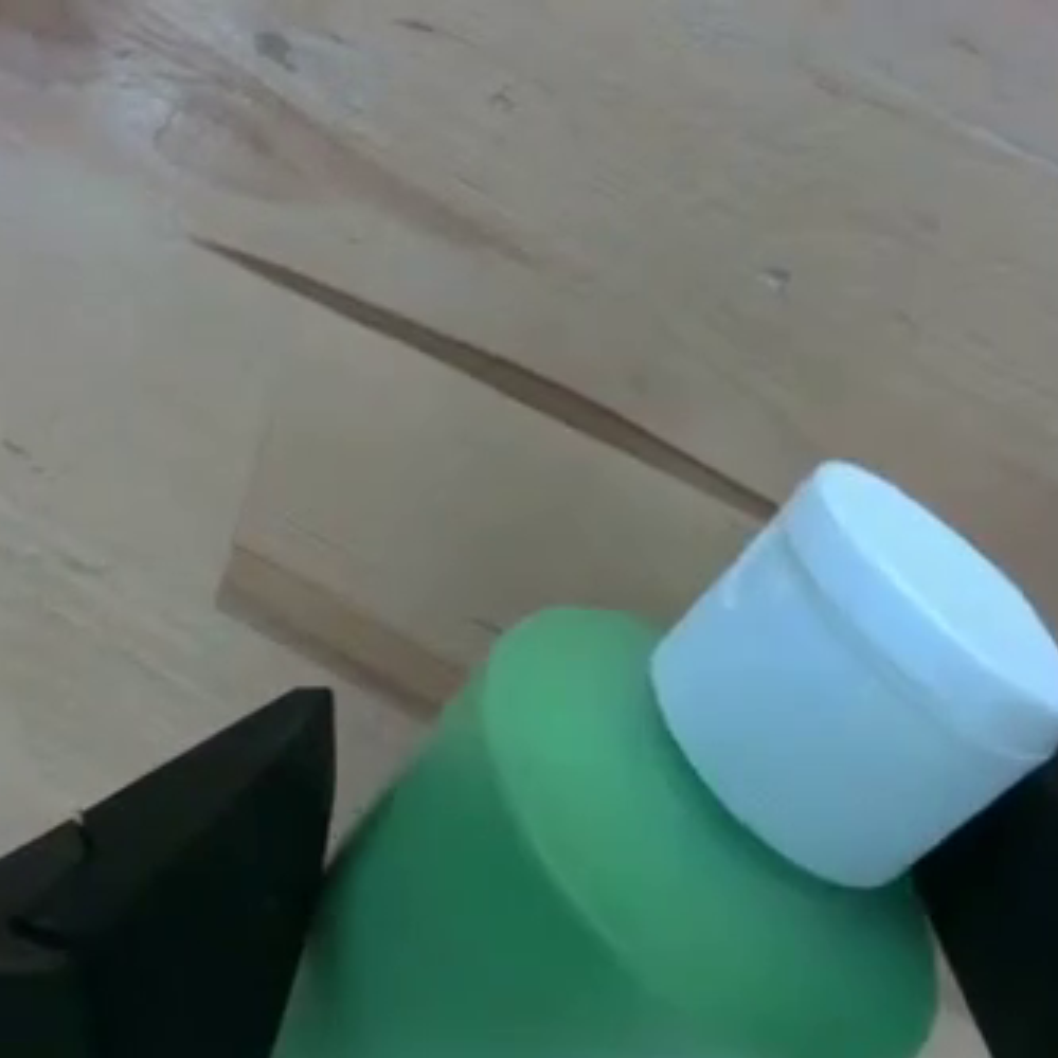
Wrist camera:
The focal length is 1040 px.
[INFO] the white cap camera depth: 75 millimeters
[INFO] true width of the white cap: 29 millimeters
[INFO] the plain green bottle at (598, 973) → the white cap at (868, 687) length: 29 millimeters
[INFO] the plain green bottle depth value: 75 millimeters
